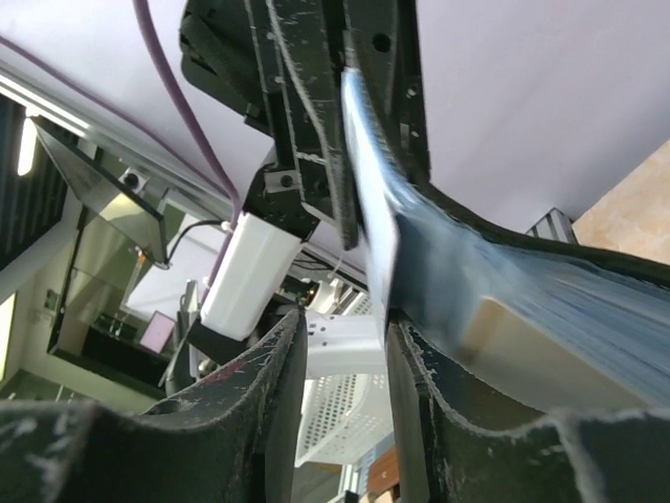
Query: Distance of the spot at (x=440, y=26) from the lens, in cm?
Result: 56.0 cm
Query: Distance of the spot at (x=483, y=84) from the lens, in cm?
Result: 59.0 cm
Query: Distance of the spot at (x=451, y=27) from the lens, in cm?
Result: 55.7 cm
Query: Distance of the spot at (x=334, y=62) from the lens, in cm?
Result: 17.0 cm
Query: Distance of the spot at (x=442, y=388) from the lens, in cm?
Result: 8.2 cm
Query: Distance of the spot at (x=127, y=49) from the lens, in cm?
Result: 64.6 cm
